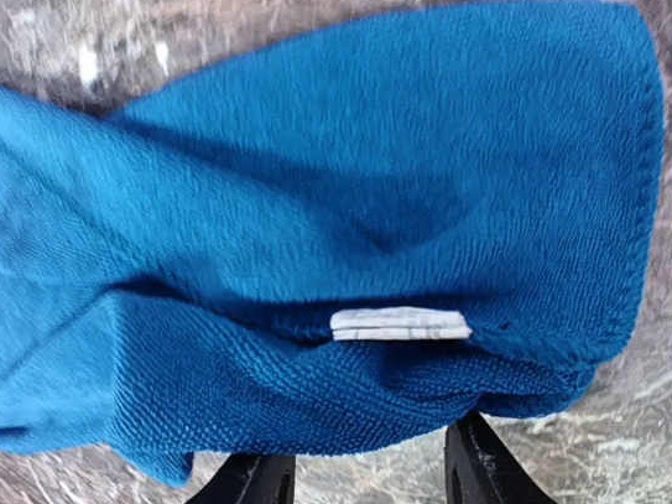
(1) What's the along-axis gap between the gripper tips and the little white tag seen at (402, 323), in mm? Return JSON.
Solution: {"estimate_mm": 7}
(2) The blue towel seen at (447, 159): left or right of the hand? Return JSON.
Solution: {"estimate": "right"}
